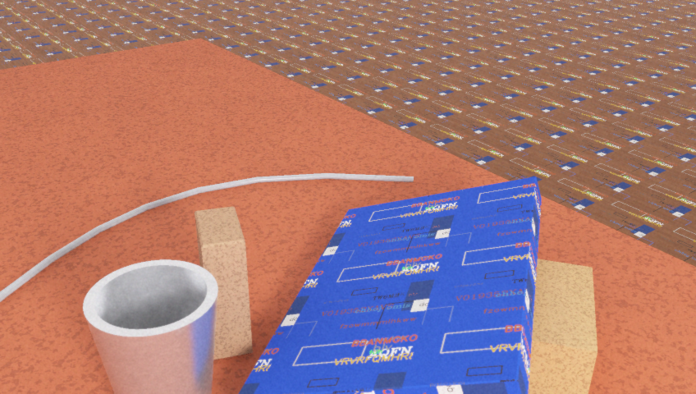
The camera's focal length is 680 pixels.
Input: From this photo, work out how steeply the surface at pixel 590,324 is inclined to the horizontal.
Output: 0 deg.
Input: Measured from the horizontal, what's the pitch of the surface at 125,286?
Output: 83 deg.
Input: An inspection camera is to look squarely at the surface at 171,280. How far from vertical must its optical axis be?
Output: 83 deg.
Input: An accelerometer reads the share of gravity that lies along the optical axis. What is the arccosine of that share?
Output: 63 deg.
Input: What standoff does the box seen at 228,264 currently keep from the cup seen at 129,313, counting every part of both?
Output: 7 mm.
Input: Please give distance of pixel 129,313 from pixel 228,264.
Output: 42 mm.
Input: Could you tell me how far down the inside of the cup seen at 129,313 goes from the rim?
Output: 48 mm.
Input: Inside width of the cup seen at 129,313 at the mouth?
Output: 39 mm.
